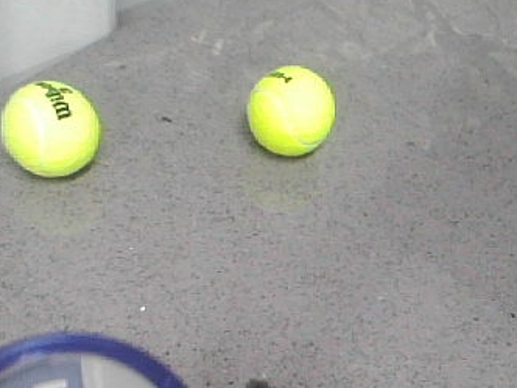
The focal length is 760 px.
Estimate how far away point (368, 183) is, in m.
0.599
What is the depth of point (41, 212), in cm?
54.7
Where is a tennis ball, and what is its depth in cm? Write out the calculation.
Position in the image: (49, 125)
Endpoints: (2, 129), (100, 129)
Size in the image = 100 − 2 = 98 px
True size ≈ 6.7 cm
Distance from the camera = focal length × true size / size in the image = 760 × 6.7 / 98 = 52.0 cm
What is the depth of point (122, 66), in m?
0.659
